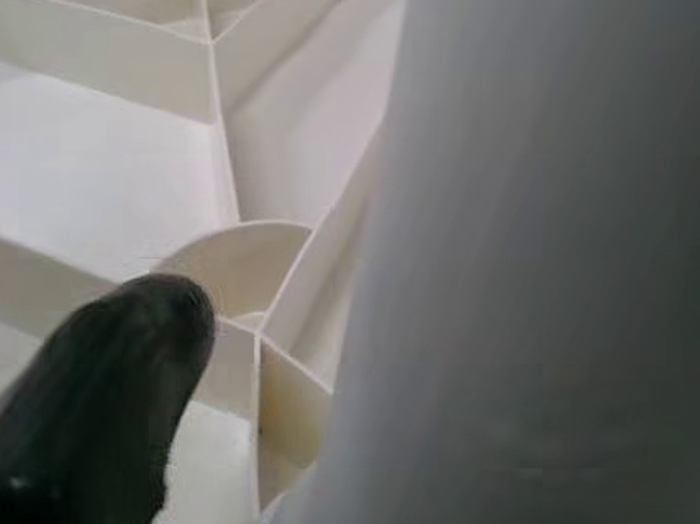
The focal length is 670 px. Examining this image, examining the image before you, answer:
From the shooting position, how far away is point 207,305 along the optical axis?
0.279ft

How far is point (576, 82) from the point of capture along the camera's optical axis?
0.185 ft

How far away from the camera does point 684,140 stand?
5.2cm

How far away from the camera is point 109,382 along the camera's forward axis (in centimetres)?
6.6

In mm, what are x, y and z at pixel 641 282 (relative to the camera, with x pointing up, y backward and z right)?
(-2, -56, 25)

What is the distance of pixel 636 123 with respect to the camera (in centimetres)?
5.3

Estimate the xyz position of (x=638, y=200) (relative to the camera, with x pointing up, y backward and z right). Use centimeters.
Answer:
(0.5, -5.4, 2.4)

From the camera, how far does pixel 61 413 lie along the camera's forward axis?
0.061 meters

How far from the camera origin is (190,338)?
8.1 cm

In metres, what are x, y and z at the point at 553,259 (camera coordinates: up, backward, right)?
(0.000, -0.060, 0.018)

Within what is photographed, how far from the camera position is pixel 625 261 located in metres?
0.056

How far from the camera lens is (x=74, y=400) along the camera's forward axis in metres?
0.063
